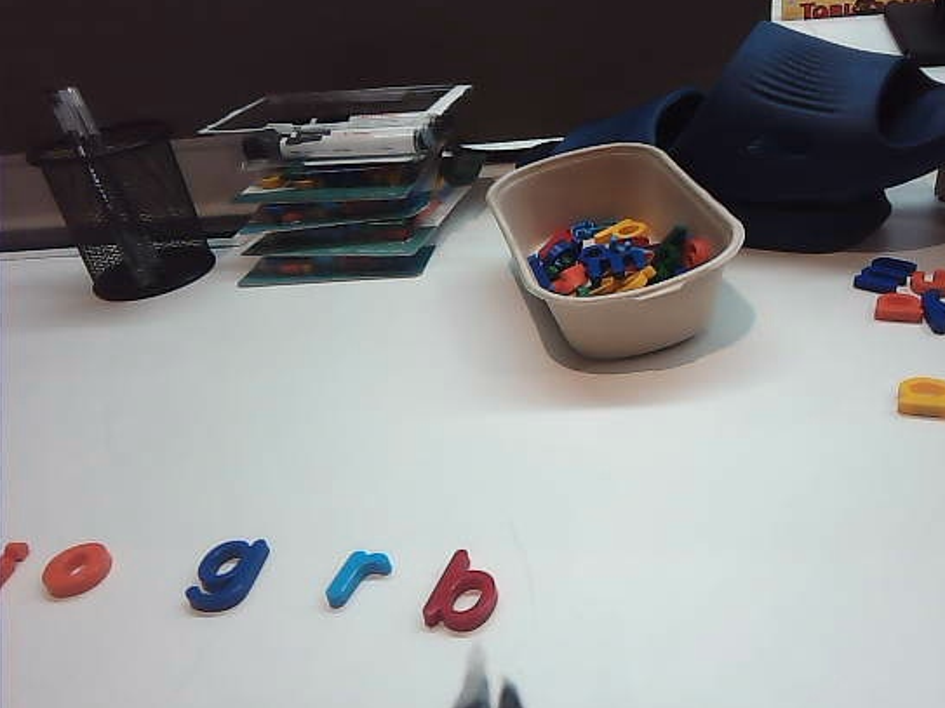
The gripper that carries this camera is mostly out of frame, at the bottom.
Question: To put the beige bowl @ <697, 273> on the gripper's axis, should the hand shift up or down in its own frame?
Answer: Down

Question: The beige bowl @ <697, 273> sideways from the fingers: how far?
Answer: Right: 6.5 cm

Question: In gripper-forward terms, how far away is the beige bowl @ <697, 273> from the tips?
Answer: Roughly 28.7 cm

